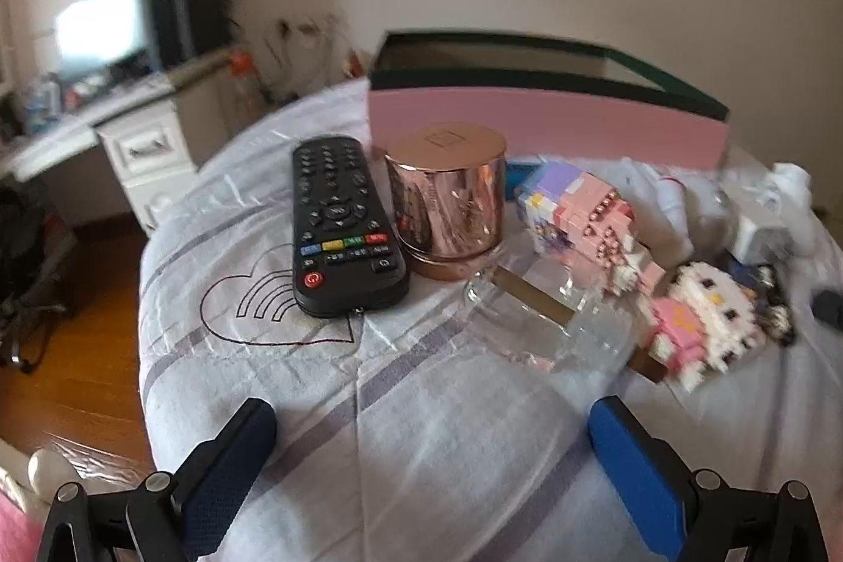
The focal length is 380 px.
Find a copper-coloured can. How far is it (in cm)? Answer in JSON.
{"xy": [446, 171], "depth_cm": 12.2}
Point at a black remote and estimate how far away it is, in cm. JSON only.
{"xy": [348, 264], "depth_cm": 14.0}
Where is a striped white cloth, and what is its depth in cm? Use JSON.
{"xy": [433, 523], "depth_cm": 8.2}
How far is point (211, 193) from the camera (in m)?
0.201
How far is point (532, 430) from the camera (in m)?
0.100
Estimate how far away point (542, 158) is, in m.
0.230
